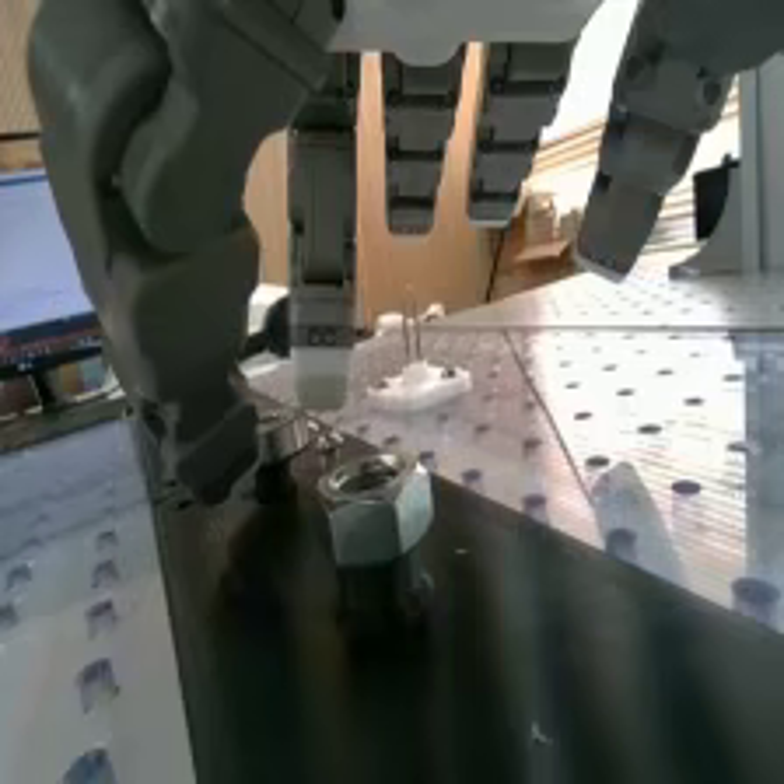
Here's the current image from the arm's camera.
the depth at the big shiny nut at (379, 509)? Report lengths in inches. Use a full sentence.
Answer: The big shiny nut at (379, 509) appears at a camera distance of 2.9in.
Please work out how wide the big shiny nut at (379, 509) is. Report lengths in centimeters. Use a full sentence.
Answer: Measured across, the big shiny nut at (379, 509) comes to 1.8cm.
